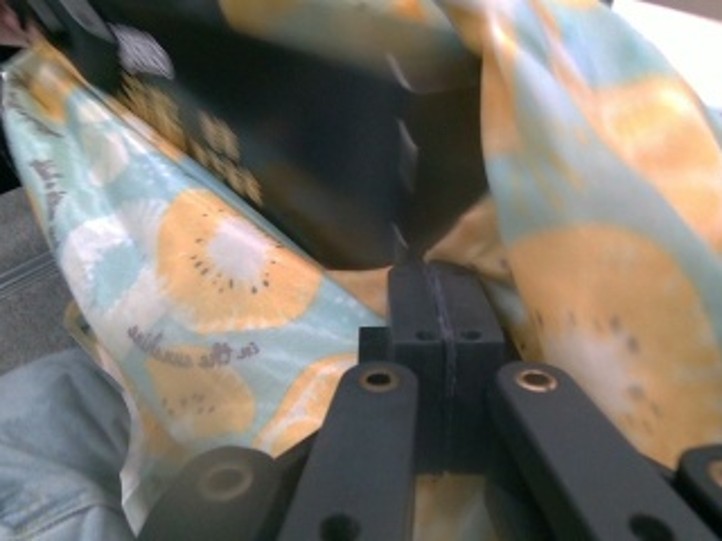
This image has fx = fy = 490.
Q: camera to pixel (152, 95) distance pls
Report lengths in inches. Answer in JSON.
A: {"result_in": 7}
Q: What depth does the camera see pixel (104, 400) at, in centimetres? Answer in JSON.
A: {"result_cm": 35}
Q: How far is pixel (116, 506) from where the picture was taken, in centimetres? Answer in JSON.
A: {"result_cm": 30}
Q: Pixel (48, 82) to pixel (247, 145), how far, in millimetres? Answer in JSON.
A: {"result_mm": 120}
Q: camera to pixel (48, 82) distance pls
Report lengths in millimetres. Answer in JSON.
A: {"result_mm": 216}
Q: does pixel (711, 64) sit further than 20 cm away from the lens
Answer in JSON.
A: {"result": true}
